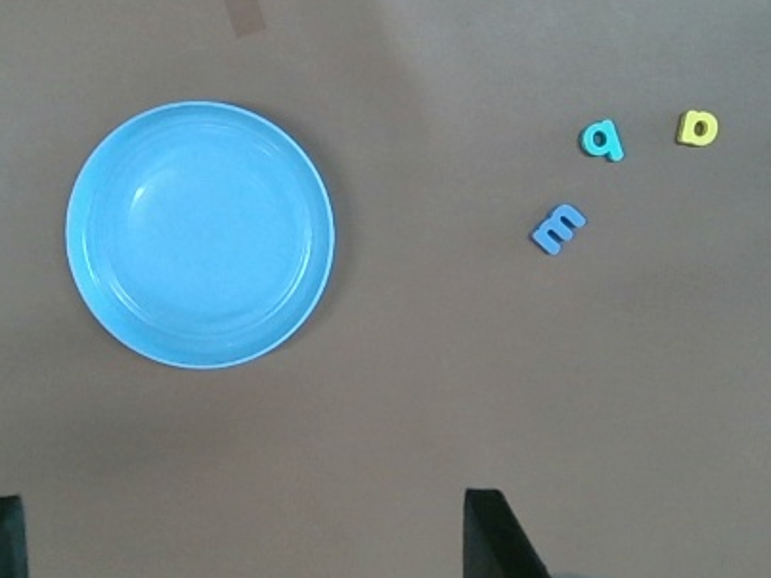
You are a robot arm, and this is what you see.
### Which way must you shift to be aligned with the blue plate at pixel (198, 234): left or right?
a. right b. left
b

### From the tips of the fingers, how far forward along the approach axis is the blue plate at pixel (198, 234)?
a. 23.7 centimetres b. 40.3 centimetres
b

